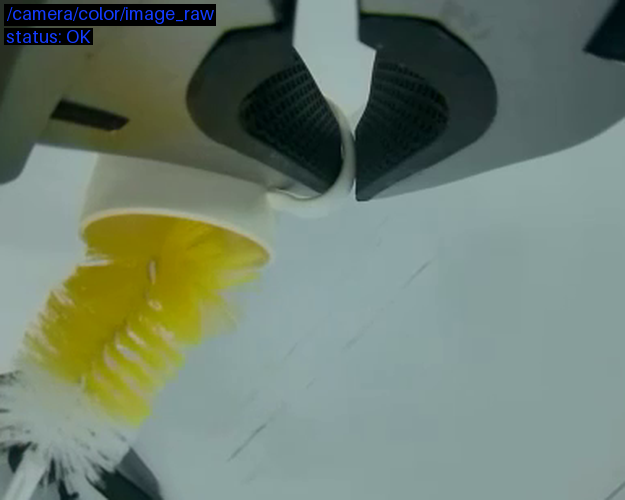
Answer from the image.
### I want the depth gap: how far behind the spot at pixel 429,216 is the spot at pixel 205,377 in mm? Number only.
201

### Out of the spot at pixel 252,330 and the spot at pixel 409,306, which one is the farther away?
spot at pixel 252,330

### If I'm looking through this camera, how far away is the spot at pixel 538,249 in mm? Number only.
483

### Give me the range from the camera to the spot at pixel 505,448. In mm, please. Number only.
390

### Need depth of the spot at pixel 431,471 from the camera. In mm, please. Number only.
456

